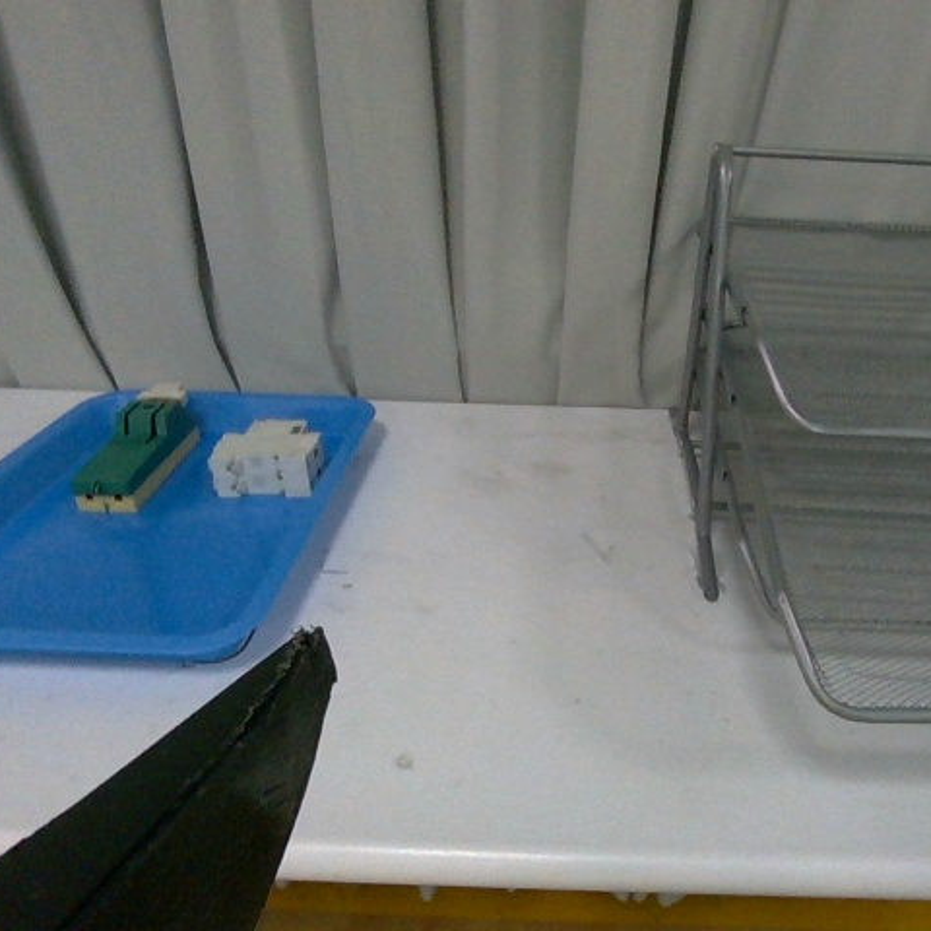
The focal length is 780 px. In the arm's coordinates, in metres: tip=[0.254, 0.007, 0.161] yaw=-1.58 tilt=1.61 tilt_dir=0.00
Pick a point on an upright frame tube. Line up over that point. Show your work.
Upright frame tube: at (710, 348)
Going straight down, the gripper lands: below the picture
Gap right in the picture ≈ 0.091 m
Gap up in the picture ≈ 0.409 m
Picture right, in the arm's axes = (cos(yaw), sin(yaw)) = (cos(-1.58), sin(-1.58)) = (-0.009, -1.000)
Picture up, in the arm's axes = (-sin(yaw), cos(yaw)) = (1.000, -0.009)
Move = gap right * picture right + gap up * picture up = 0.091 * (-0.009, -1.000) + 0.409 * (1.000, -0.009) = (0.408, -0.095) m
New position = tip + move = (0.254, 0.007) + (0.408, -0.095) = (0.662, -0.088) m
Length of the move = sqrt(0.408^2 + (-0.095)^2) = 0.419 m
Lined up to begin with (within 0.02 m)? 0.419 >= 0.02, so no
